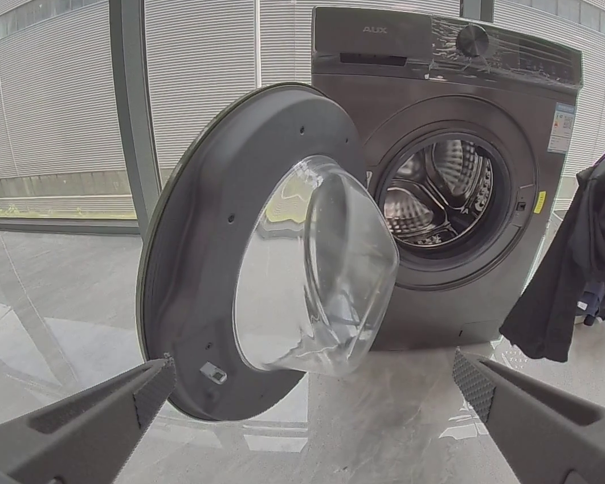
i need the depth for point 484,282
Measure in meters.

The depth is 0.677 meters.

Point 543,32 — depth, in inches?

I'd estimate 35.5 inches.

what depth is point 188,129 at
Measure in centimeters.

Around 123.8 centimeters.

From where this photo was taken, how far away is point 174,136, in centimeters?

It's about 125.6 centimeters away.

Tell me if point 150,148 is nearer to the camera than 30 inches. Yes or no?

No.

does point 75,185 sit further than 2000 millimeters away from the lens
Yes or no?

No.

